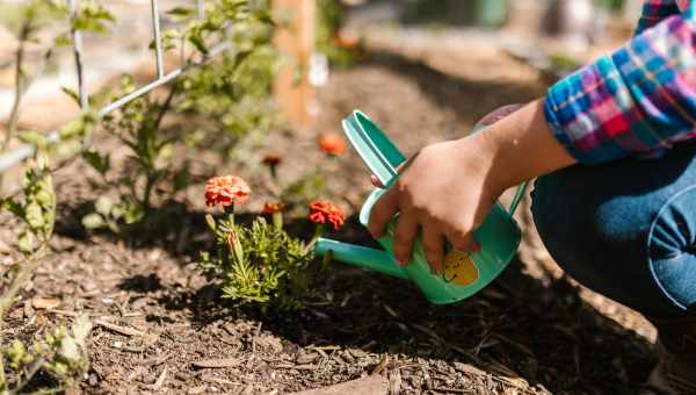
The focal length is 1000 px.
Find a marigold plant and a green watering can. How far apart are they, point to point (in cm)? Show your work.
Marigold plant: at (255, 255), depth ~ 74.0 cm
Green watering can: at (418, 266), depth ~ 70.3 cm
Offset across the image ~ 11.7 cm
Depth offset = 74.0 - 70.3 = 3.7 cm
Total distance = sqrt(offset across the image**2 + depth offset**2) = sqrt(11.7**2 + 3.7**2) = 12.3 cm
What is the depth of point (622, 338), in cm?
82.6
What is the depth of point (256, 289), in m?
0.730
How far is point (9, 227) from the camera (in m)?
0.844
